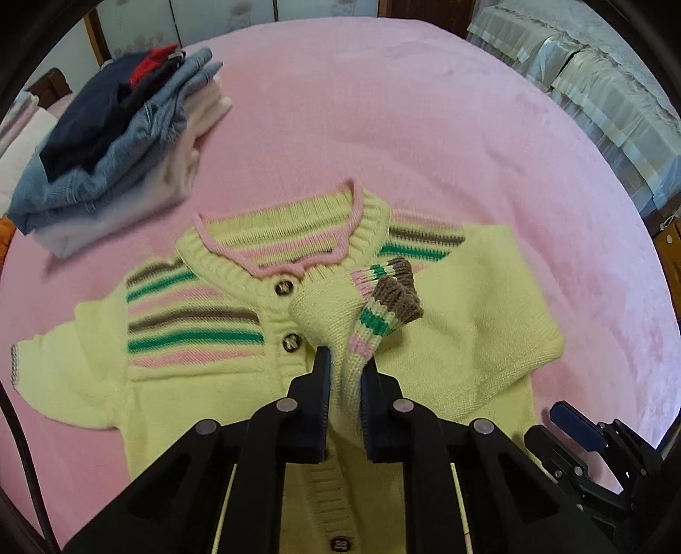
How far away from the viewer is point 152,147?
0.543 feet

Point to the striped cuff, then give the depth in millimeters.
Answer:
(392, 293), 109 millimeters

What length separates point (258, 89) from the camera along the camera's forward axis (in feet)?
1.083

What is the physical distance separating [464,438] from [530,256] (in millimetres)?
216

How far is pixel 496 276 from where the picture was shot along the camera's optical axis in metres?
0.144

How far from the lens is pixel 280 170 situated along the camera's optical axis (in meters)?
0.240

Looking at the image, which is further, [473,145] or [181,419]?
[473,145]

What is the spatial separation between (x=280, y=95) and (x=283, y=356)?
14.76 inches

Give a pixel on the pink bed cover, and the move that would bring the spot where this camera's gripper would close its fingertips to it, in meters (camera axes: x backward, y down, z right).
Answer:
(425, 127), offset (-0.144, -0.240, 0.110)

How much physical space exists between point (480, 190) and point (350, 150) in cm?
14.6

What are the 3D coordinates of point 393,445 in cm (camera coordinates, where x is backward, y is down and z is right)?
(-6.4, 4.5, 1.6)

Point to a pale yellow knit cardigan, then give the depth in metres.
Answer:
(204,375), 0.155 metres

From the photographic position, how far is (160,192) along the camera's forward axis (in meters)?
0.206

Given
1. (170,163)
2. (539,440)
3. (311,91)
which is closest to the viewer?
(539,440)

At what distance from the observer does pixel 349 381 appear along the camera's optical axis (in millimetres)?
100

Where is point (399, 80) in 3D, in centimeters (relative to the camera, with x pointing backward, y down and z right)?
(-33.7, -35.9, 10.4)

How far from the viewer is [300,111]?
289 mm

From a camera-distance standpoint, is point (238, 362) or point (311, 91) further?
point (311, 91)

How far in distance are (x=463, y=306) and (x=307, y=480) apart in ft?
0.486

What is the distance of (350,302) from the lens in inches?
4.55
